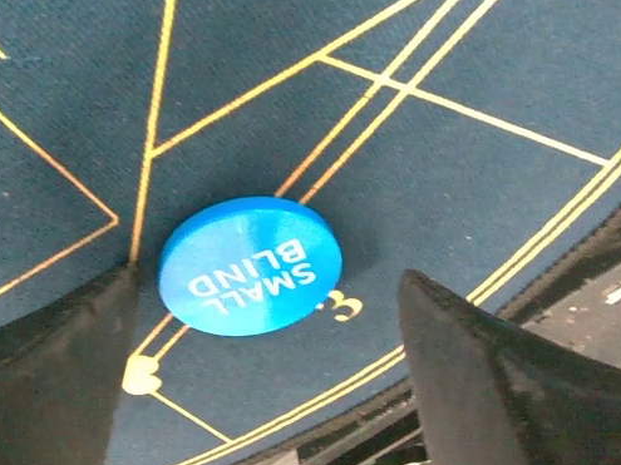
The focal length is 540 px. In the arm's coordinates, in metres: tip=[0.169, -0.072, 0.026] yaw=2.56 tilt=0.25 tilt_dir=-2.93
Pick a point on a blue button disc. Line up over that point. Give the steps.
Blue button disc: at (251, 255)
Where the gripper would land: (264, 277)
Offset right in the picture ≈ -0.004 m
Offset up in the picture ≈ 0.009 m
Picture right, in the arm's axes = (cos(yaw), sin(yaw)) = (cos(2.56), sin(2.56)) = (-0.836, 0.549)
Picture up, in the arm's axes = (-sin(yaw), cos(yaw)) = (-0.549, -0.836)
Move = offset right × picture right + offset up × picture up = -0.004 × (-0.836, 0.549) + 0.009 × (-0.549, -0.836) = (-0.002, -0.010) m
New position = tip + move = (0.169, -0.072) + (-0.002, -0.010) = (0.167, -0.082) m
Length of the move = √((-0.002)² + (-0.010)²) = 0.010 m
Lined up before the move (within 0.02 m)? 0.010 < 0.02, so yes
